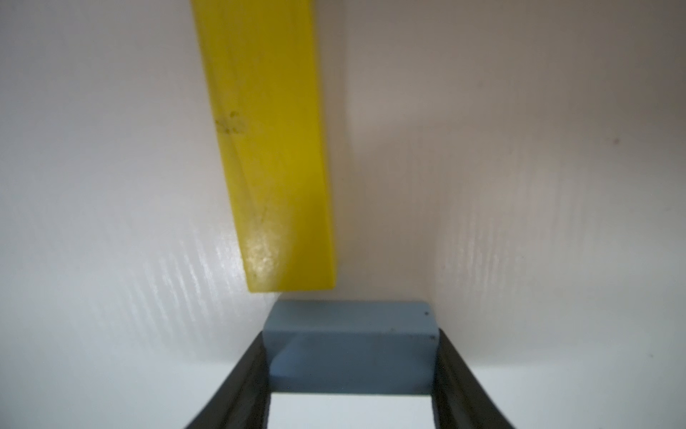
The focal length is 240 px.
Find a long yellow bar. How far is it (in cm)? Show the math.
Location: (271, 148)
Edges: (219, 148), (325, 138)
Apparent size = √((325 − 219)² + (148 − 138)²) = 106 px
True size ≈ 3.0 cm
Distance from the camera = focal length × true size / apparent size = 240 × 3.0 / 106 = 6.8 cm
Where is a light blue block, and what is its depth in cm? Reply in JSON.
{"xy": [348, 345], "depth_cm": 8.0}
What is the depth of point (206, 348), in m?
0.101
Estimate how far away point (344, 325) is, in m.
0.082
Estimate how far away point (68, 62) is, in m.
0.070
